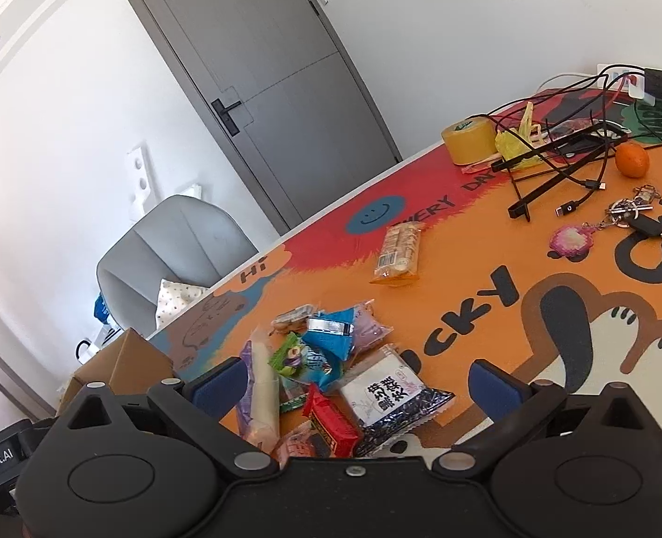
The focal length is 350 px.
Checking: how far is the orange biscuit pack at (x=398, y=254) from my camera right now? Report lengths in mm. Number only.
345
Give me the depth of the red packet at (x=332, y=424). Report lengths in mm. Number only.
226
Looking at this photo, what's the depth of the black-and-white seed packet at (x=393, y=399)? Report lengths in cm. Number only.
20.8
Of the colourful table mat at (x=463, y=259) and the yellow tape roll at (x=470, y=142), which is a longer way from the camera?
yellow tape roll
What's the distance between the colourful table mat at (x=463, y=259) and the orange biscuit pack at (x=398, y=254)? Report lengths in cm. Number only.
6.5
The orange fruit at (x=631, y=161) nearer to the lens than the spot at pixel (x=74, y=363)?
Yes
